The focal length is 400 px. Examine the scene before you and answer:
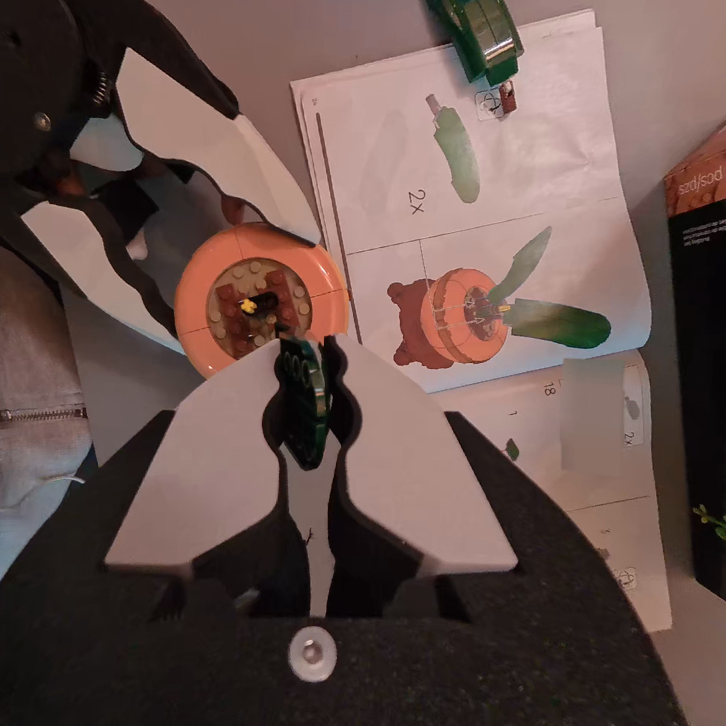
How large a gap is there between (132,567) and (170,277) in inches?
8.60

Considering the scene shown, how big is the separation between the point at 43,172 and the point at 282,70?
152 mm

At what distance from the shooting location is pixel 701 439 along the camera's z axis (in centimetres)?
27.2

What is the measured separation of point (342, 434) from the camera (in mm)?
104

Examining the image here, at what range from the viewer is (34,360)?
9.25 inches

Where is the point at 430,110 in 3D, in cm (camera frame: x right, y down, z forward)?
(3.6, -14.8, 24.8)

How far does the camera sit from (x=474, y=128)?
0.828 ft

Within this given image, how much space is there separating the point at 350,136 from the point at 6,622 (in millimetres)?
262

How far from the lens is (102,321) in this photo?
0.777 ft

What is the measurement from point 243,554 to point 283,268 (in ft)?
0.458

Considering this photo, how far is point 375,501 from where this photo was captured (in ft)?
0.240

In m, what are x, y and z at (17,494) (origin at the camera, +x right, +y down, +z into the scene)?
(-0.218, 0.082, 0.226)

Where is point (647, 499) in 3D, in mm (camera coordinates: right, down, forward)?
(181, 89, 287)

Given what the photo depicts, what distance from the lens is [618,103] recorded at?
0.261m

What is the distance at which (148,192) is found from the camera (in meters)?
0.233

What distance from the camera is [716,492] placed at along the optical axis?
0.879 ft
